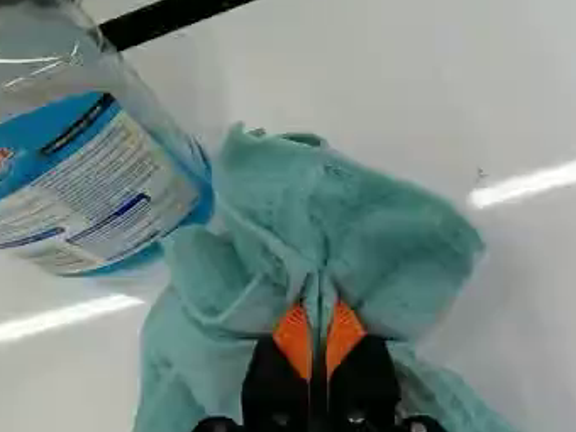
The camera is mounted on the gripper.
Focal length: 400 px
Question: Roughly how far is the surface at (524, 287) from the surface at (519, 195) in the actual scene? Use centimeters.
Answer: approx. 5 centimetres

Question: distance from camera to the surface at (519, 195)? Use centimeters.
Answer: approx. 21 centimetres

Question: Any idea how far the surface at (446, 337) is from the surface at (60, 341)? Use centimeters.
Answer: approx. 22 centimetres

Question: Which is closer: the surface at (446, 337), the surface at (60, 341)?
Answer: the surface at (446, 337)

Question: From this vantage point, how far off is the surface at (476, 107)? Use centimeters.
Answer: approx. 23 centimetres

